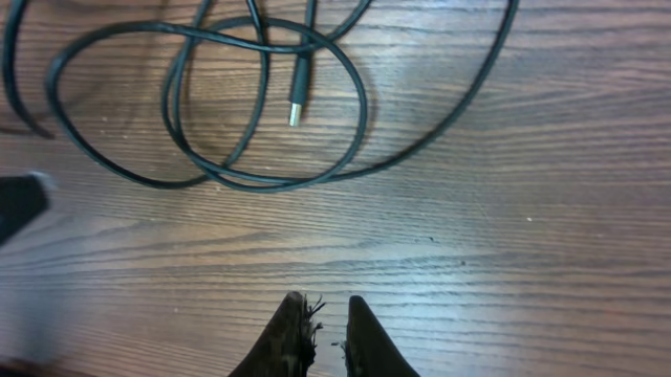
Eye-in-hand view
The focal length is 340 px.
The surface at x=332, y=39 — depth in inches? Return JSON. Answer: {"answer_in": 7.3}
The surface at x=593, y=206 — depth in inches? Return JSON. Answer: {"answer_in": 7.0}
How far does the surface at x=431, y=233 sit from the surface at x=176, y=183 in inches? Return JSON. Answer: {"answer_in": 7.1}
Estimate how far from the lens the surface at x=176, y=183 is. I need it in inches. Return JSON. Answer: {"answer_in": 9.6}
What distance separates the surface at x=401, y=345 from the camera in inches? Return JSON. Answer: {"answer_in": 9.4}
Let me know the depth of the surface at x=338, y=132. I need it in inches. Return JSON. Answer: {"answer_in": 8.0}
